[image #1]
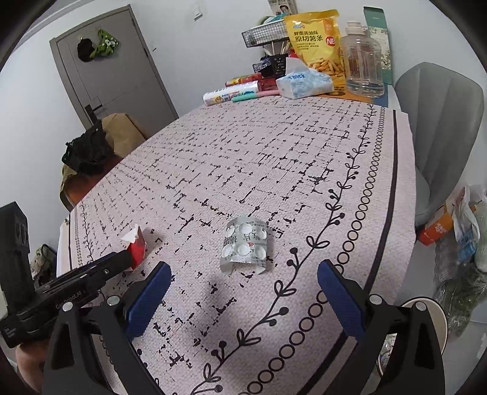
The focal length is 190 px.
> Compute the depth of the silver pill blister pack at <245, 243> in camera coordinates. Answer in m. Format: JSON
{"value_m": 0.138}
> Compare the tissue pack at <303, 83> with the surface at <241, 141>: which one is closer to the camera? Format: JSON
{"value": "surface at <241, 141>"}
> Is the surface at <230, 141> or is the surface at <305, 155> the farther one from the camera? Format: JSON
{"value": "surface at <230, 141>"}
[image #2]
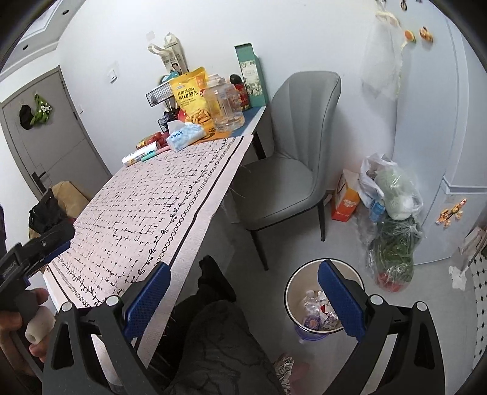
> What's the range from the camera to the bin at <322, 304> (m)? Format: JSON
{"value_m": 0.638}
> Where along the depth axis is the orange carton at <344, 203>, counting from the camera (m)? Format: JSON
{"value_m": 1.001}
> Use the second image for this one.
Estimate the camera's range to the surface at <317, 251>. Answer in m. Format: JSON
{"value_m": 1.019}
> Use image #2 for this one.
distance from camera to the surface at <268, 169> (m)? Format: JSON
{"value_m": 0.953}
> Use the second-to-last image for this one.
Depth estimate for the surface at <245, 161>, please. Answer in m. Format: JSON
{"value_m": 0.263}
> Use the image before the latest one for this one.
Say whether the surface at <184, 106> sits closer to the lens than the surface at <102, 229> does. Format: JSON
{"value": false}
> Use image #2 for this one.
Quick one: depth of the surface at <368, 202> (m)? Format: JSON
{"value_m": 0.834}
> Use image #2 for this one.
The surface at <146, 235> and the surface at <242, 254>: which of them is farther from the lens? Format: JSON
{"value": "surface at <242, 254>"}
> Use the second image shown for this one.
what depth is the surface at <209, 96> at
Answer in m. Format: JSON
{"value_m": 0.591}
